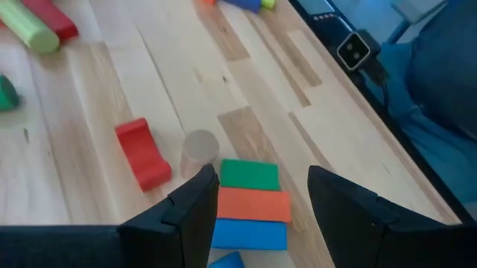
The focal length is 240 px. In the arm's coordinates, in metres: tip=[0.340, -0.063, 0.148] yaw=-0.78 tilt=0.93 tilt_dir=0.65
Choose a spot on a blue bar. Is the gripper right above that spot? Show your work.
Blue bar: at (250, 234)
Where the gripper would land: (226, 233)
Offset right in the picture ~ 0.021 m
Offset up in the picture ~ 0.000 m
Picture right, in the arm's axes = (cos(yaw), sin(yaw)) = (cos(-0.78), sin(-0.78)) = (0.711, -0.703)
Picture up, in the arm's axes = (-sin(yaw), cos(yaw)) = (0.703, 0.711)
Move = offset right * picture right + offset up * picture up = 0.021 * (0.711, -0.703) + 0.000 * (0.703, 0.711) = (0.015, -0.015) m
New position = tip + move = (0.340, -0.063) + (0.015, -0.015) = (0.355, -0.078) m
Length of the move = sqrt(0.015**2 + (-0.015)**2) = 0.021 m
Lined up (within 0.02 m)? 0.021 >= 0.02, so no
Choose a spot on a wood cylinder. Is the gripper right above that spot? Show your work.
Wood cylinder: at (199, 151)
Where the gripper would land: (226, 233)
Offset right in the picture ~ -0.031 m
Offset up in the picture ~ 0.052 m
Picture right, in the arm's axes = (cos(yaw), sin(yaw)) = (cos(-0.78), sin(-0.78)) = (0.711, -0.703)
Picture up, in the arm's axes = (-sin(yaw), cos(yaw)) = (0.703, 0.711)
Move = offset right * picture right + offset up * picture up = -0.031 * (0.711, -0.703) + 0.052 * (0.703, 0.711) = (0.015, 0.059) m
New position = tip + move = (0.340, -0.063) + (0.015, 0.059) = (0.355, -0.004) m
Length of the move = sqrt(0.015**2 + 0.059**2) = 0.061 m
Lined up (within 0.02 m)? 0.061 >= 0.02, so no
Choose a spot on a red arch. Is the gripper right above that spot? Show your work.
Red arch: at (141, 152)
Where the gripper would land: (226, 233)
Offset right in the picture ~ -0.086 m
Offset up in the picture ~ 0.070 m
Picture right, in the arm's axes = (cos(yaw), sin(yaw)) = (cos(-0.78), sin(-0.78)) = (0.711, -0.703)
Picture up, in the arm's axes = (-sin(yaw), cos(yaw)) = (0.703, 0.711)
Move = offset right * picture right + offset up * picture up = -0.086 * (0.711, -0.703) + 0.070 * (0.703, 0.711) = (-0.012, 0.110) m
New position = tip + move = (0.340, -0.063) + (-0.012, 0.110) = (0.328, 0.047) m
Length of the move = sqrt((-0.012)**2 + 0.110**2) = 0.111 m
Lined up (within 0.02 m)? 0.111 >= 0.02, so no
